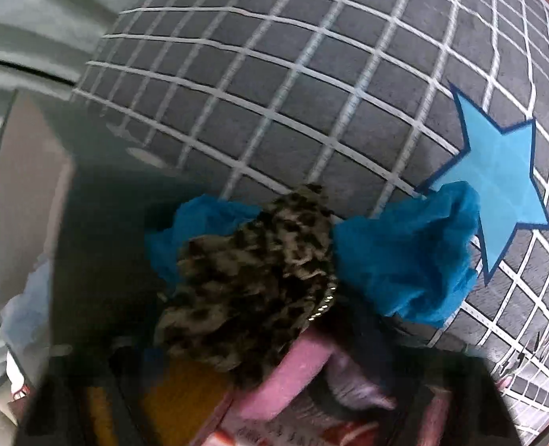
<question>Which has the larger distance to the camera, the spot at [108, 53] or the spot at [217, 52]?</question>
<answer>the spot at [108, 53]</answer>
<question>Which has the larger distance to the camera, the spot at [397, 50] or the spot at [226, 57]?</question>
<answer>the spot at [226, 57]</answer>
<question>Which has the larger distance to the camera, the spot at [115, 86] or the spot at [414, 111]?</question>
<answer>the spot at [115, 86]</answer>
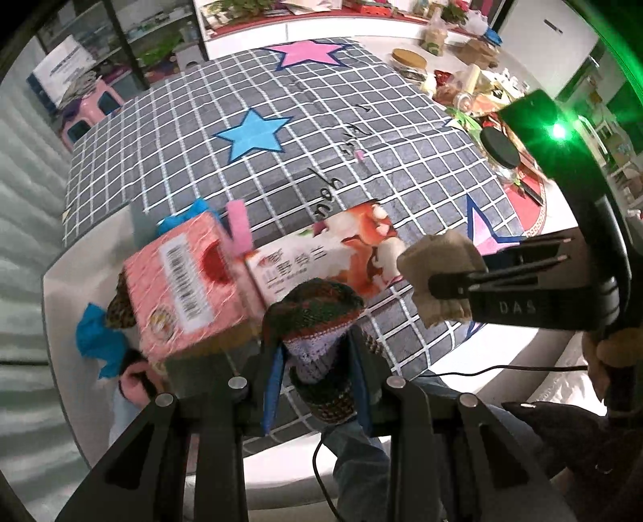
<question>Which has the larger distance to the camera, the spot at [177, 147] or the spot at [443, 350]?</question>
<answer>the spot at [177, 147]</answer>
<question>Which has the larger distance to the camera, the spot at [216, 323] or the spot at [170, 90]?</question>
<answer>the spot at [170, 90]</answer>
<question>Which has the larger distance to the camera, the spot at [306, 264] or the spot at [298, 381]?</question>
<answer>the spot at [306, 264]</answer>
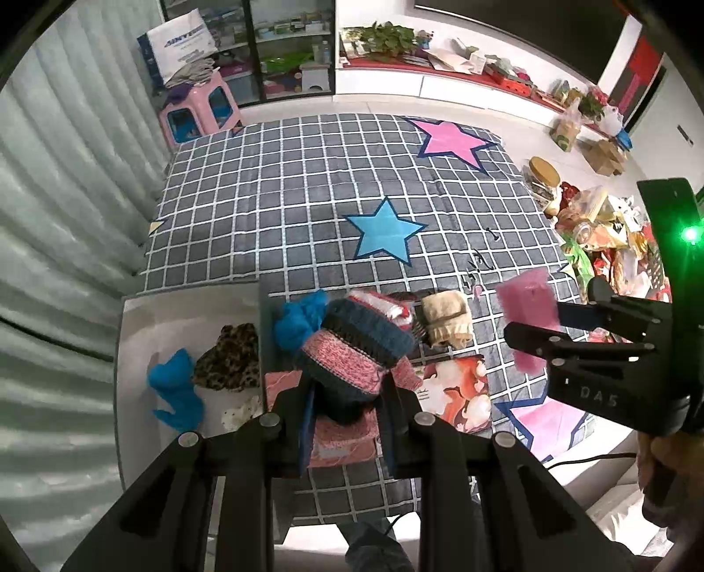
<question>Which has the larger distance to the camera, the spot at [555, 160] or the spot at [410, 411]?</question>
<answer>the spot at [555, 160]</answer>
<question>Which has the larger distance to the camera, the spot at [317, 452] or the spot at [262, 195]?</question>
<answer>the spot at [262, 195]</answer>
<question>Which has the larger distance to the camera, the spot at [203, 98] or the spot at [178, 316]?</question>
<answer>the spot at [203, 98]</answer>
